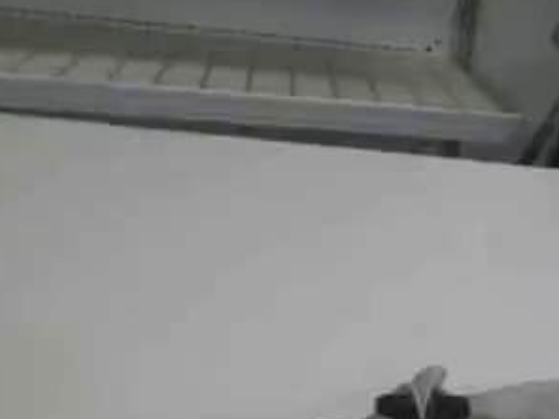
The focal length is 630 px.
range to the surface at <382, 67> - 101.7 cm
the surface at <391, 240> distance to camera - 34.4 cm
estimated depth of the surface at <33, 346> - 24.9 cm
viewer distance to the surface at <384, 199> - 39.6 cm
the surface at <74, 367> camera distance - 24.0 cm
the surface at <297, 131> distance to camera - 86.3 cm
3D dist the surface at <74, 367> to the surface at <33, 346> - 2.1 cm
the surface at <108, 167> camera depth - 41.5 cm
